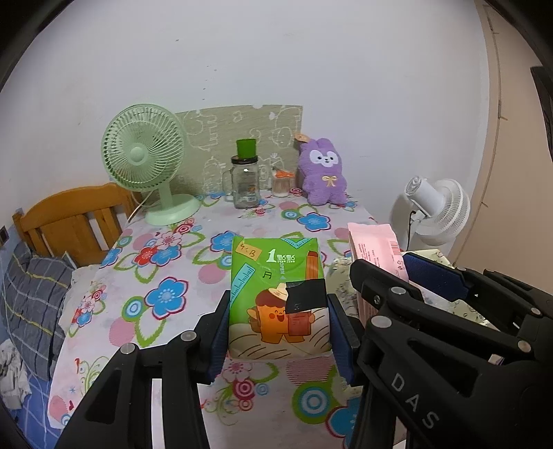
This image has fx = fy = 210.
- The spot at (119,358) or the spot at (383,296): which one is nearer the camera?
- The spot at (119,358)
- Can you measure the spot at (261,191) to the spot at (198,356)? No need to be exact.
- ~64 cm
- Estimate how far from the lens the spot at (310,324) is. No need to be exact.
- ~10 cm
